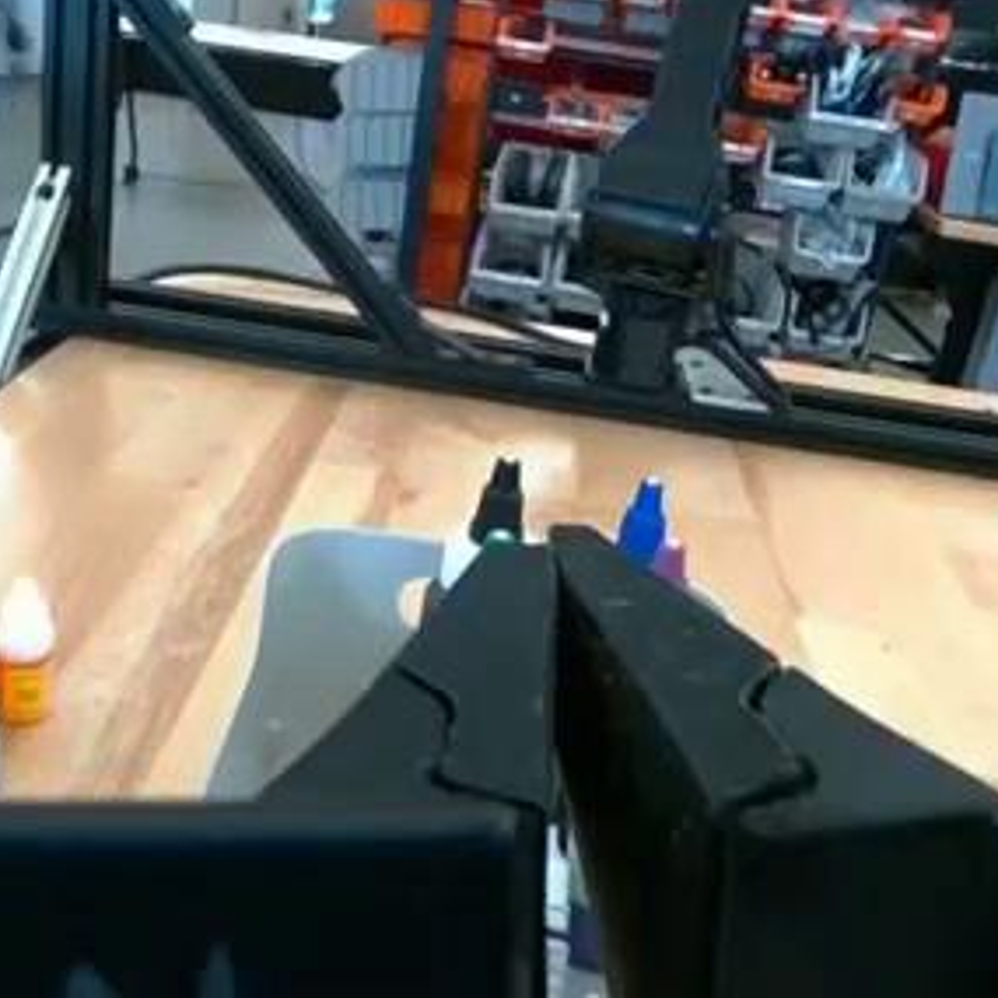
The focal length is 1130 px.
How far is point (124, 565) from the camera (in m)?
0.47
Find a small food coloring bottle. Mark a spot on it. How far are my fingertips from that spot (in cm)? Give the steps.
Where the fingertips would meet: pixel (545, 565), depth ≈ 10.9 cm
Small food coloring bottle: pixel (22, 618), depth ≈ 36.1 cm
Ahead = object depth - fingertip depth = 36.1 - 10.9 = 25.2 cm
Right of the fingertips ≈ -14.3 cm
Down from the fingertips ≈ 6.0 cm
Total distance = √(ahead² + right² + down²) = √(25.2² + (-14.3)² + 6.0²) = 29.6 cm
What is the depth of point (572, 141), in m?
2.32
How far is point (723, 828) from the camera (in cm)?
5.9
